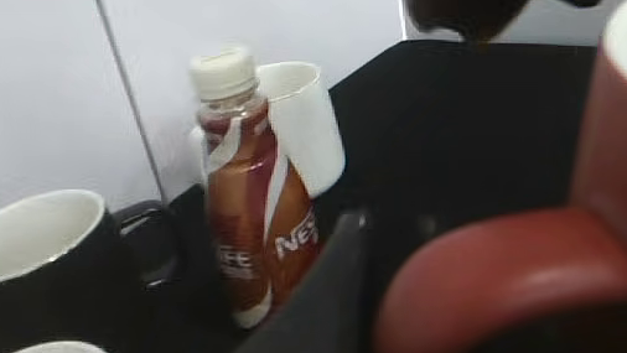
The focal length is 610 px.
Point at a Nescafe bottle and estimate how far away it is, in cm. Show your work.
Position in the image: (262, 221)
Edge pixels: (207, 196), (297, 175)
Span in the image = √((297 - 207)² + (196 - 175)²) = 92 px
Real span ≈ 4.9 cm
Depth = focal length × real span / span in the image = 610 × 4.9 / 92 = 32.5 cm
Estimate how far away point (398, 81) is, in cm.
67.4
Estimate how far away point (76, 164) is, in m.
0.438
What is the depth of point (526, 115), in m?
0.549
